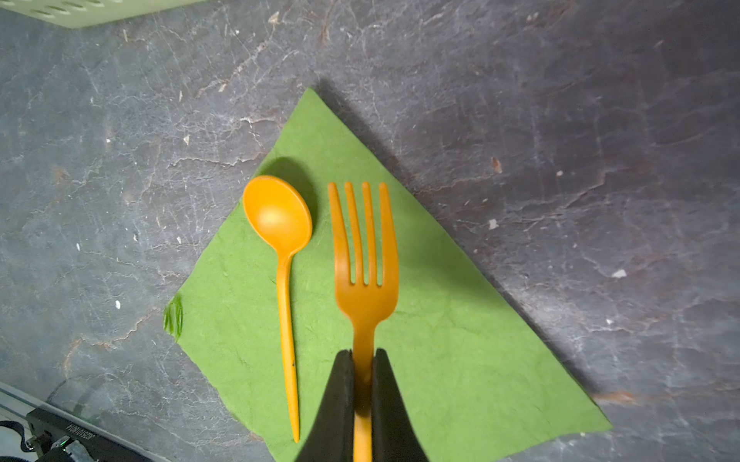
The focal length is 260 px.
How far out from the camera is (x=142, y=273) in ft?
0.68

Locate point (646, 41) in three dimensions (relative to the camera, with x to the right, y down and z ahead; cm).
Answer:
(10.2, -6.1, 9.3)

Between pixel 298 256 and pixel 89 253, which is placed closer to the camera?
pixel 298 256

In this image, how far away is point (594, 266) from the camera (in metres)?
0.11

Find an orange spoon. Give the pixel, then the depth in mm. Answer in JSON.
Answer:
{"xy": [286, 279], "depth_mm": 155}

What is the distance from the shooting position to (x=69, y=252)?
9.29 inches

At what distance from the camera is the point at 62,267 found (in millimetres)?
245

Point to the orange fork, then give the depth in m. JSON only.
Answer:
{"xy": [367, 301], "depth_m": 0.089}

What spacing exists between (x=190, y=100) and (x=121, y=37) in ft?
0.21

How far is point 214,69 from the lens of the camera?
15.0 cm

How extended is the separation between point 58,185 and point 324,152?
0.838ft

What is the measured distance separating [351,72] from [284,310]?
12.9cm

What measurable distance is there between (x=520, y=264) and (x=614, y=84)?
7.5cm

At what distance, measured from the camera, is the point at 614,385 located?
11.9 cm

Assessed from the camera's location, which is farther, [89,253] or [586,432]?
[89,253]

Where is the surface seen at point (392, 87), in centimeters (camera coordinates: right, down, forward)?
(1.4, -5.9, 12.2)

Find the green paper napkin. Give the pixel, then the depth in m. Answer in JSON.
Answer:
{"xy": [460, 340], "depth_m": 0.132}

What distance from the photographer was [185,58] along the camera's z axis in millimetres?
155

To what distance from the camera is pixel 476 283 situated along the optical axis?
0.12 meters

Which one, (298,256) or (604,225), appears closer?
(604,225)
